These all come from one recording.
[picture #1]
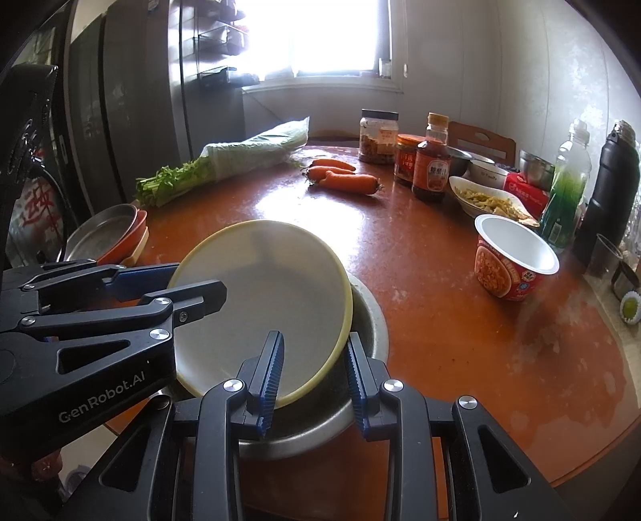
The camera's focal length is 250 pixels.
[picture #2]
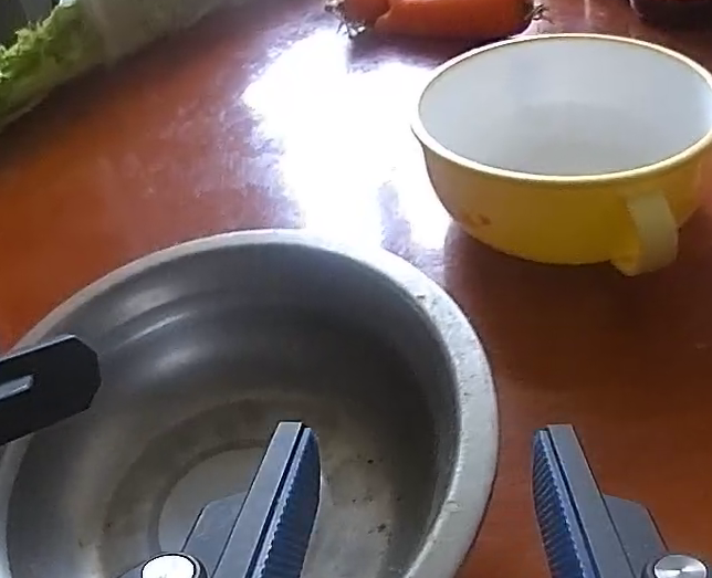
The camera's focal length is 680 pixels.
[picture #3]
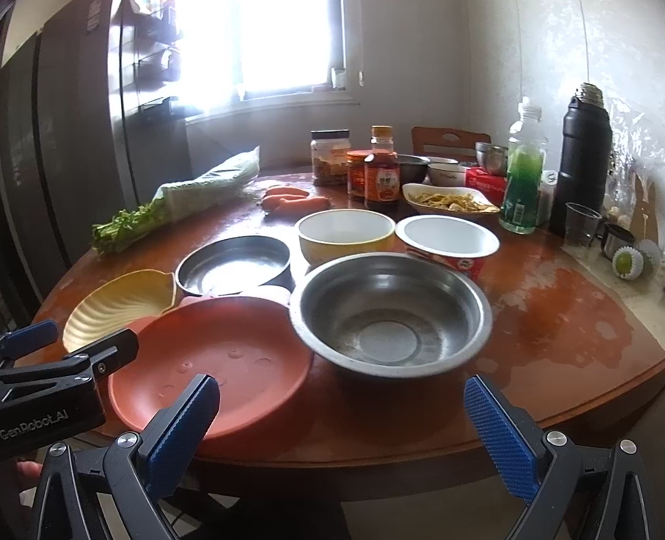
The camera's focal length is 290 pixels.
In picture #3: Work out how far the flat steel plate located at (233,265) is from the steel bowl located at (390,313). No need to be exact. 0.21 m
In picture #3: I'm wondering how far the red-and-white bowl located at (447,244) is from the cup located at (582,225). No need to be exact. 0.25 m
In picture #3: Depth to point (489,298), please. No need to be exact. 0.27 m
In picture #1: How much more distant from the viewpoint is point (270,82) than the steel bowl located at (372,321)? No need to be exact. 0.96 m
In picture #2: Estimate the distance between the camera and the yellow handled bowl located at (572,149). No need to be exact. 0.27 m
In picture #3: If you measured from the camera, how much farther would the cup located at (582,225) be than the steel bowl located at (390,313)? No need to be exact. 0.07 m
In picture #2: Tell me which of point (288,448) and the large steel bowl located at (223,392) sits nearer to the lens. point (288,448)
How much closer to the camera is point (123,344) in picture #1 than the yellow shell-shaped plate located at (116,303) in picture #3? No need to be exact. 0.22 m
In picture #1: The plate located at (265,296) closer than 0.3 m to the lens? yep
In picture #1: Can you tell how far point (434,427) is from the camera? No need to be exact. 0.06 m
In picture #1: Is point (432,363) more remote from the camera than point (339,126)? nope
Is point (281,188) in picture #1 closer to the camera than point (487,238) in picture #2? nope
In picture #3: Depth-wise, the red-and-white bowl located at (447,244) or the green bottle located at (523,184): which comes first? the red-and-white bowl
